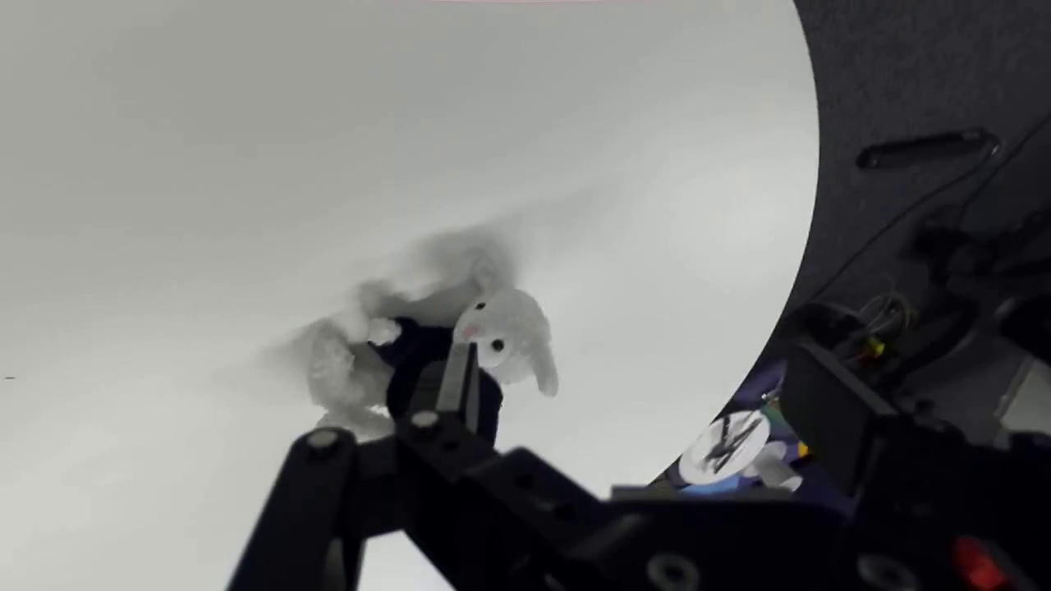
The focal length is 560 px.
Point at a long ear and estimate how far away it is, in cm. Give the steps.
Location: (542, 359)
Edges: (537, 343), (552, 396)
Apparent size = sqrt((552 - 537)^2 + (396 - 343)^2) = 55 px
Real size: about 5.8 cm
Distance from the camera = focal length * real size / apparent size = 560 * 5.8 / 55 = 59.1 cm
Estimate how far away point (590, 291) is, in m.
0.72
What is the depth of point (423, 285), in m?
0.64
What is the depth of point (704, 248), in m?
0.74
